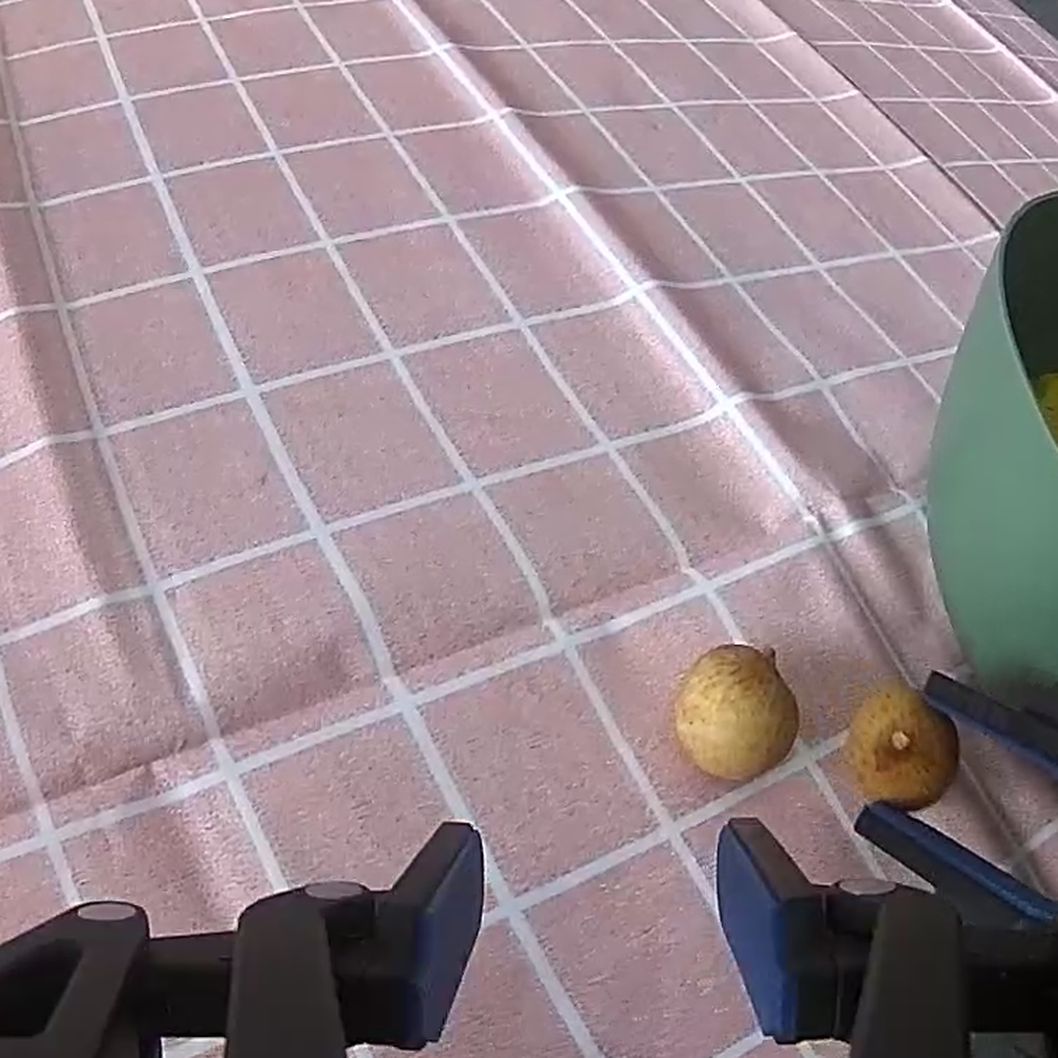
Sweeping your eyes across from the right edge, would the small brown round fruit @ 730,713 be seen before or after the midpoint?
Before
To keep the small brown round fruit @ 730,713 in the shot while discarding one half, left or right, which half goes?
Left
